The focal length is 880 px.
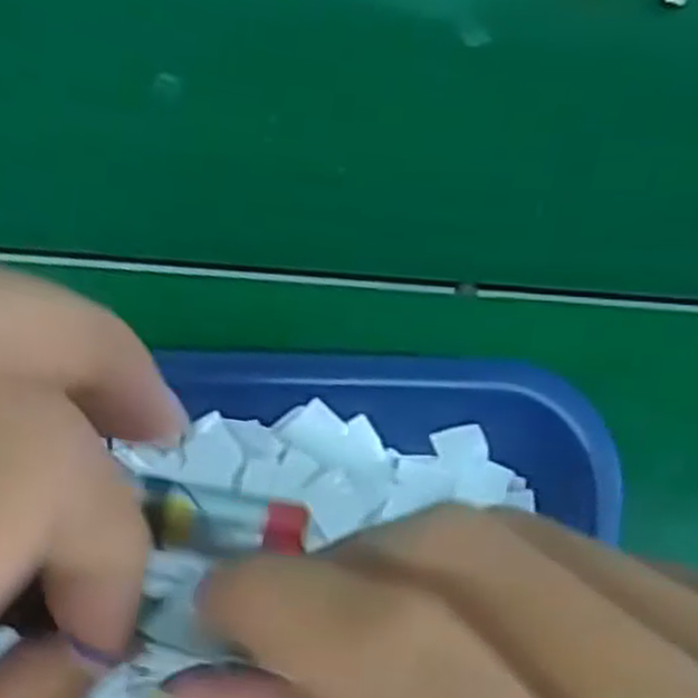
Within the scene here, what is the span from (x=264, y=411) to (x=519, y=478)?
85mm

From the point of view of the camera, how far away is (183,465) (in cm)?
25.2

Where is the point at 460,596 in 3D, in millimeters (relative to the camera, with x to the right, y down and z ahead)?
(16, 35, 121)

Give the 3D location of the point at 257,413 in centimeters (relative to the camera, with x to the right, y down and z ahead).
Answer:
(-2.8, 2.0, 25.9)

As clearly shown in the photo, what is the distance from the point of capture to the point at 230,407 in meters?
0.256

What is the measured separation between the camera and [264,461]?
0.855ft

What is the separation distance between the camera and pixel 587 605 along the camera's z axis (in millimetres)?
122

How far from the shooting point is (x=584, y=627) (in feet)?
0.392

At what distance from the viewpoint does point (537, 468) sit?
0.907 ft

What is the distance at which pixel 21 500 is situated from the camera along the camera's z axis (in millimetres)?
94

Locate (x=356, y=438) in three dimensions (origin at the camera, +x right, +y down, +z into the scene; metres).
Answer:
(0.002, 0.027, 0.261)

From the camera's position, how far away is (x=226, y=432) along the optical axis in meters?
0.256

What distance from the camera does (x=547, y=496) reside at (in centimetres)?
27.6
